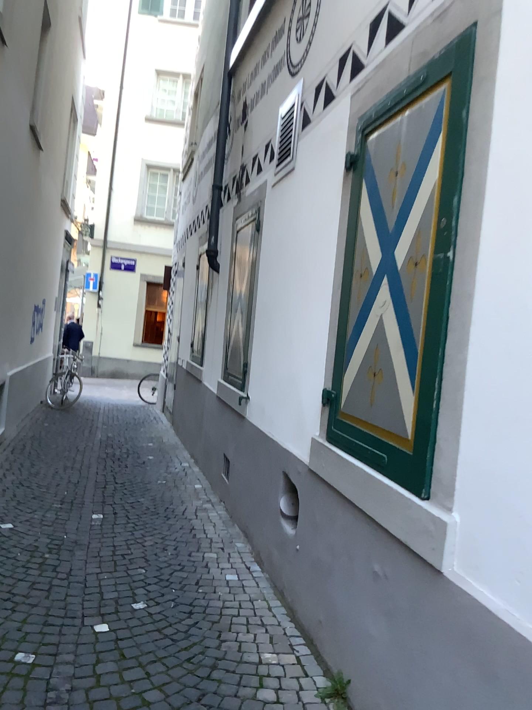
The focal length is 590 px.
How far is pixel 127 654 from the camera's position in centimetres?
252

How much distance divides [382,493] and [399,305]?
2.30ft

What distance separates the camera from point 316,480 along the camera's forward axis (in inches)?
113

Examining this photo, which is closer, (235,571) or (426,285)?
(426,285)

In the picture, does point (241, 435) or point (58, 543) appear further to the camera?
point (241, 435)

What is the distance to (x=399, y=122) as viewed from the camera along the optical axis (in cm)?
233

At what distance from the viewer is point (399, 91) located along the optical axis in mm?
2326

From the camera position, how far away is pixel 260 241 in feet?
14.5

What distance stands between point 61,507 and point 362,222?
3.12 m

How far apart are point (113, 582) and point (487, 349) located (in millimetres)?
2493

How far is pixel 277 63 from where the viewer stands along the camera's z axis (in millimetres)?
4508

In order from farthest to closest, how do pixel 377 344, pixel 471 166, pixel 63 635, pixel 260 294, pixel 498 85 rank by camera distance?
pixel 260 294 > pixel 63 635 > pixel 377 344 > pixel 471 166 > pixel 498 85

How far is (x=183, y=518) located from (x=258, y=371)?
1.26m

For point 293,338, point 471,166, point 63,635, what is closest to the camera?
point 471,166

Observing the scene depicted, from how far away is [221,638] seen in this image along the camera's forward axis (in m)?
2.70

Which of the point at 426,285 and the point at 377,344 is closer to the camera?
the point at 426,285

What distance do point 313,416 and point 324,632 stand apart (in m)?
1.01

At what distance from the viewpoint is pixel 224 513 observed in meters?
4.69

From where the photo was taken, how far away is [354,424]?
2.51m

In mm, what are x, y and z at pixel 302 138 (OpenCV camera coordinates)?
(228, -1280, 3617)

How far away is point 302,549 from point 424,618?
123 cm

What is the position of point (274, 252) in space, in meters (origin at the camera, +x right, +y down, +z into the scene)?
(0.06, -0.65, 4.06)

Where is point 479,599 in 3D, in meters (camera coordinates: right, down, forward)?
(0.58, 0.68, 1.59)
